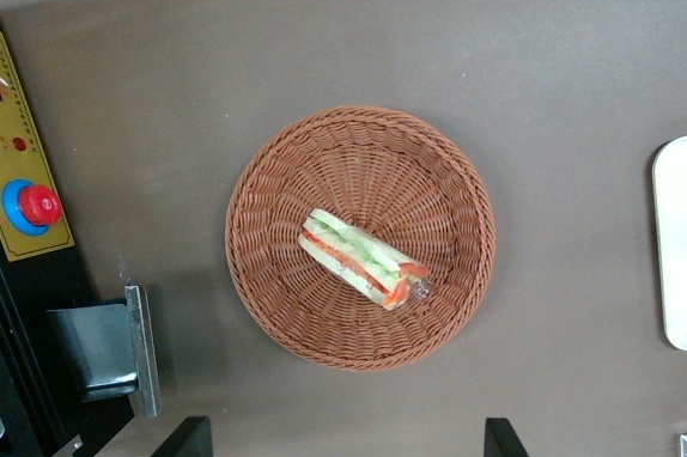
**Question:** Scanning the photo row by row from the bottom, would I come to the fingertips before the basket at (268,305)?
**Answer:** yes

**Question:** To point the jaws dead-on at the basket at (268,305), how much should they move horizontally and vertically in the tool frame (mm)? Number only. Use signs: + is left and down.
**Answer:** [+122, +43]

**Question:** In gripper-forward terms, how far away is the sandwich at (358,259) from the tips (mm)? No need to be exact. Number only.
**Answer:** 306

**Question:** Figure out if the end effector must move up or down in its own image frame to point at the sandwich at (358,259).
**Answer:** up

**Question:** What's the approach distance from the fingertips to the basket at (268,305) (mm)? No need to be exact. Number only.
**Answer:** 372

